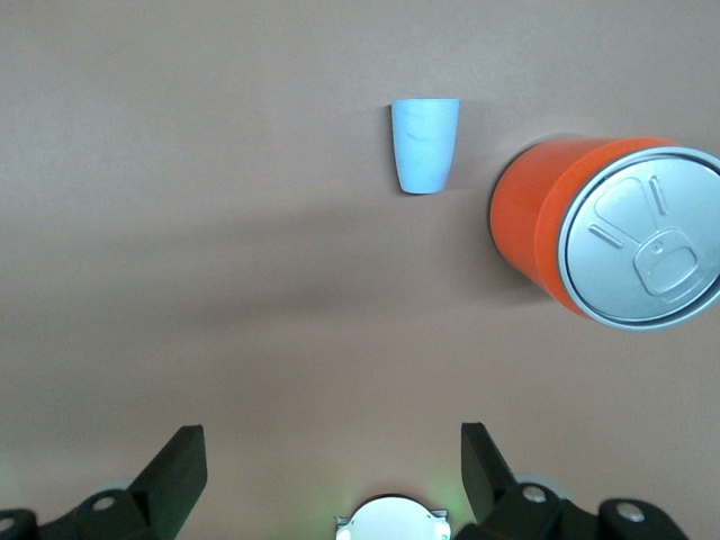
<question>In this image, is the cup near (425,145) narrower than 150 mm?</question>
<answer>yes</answer>
<question>Estimate how far from the lens the cup near (425,145) is. Measure in millimeters. Tell me briefly.</question>
<answer>495 mm from the camera.</answer>
<question>How long is the cup near (425,145) from one end to the other (millimeters)? Tell me briefly.</question>
<answer>Around 110 mm long.</answer>
